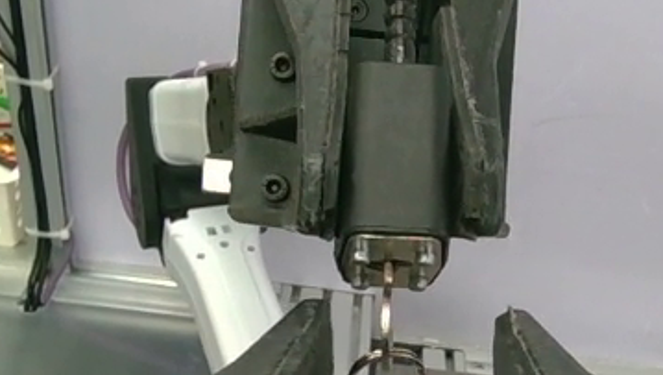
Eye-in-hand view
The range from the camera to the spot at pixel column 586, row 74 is 63.6 centimetres.
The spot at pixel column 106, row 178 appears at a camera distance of 72.5 centimetres.
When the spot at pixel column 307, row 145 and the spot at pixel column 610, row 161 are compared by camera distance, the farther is the spot at pixel column 610, row 161.
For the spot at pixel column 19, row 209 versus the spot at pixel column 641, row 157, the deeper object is the spot at pixel column 19, row 209.
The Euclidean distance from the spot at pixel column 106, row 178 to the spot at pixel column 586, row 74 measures 42.0 centimetres.
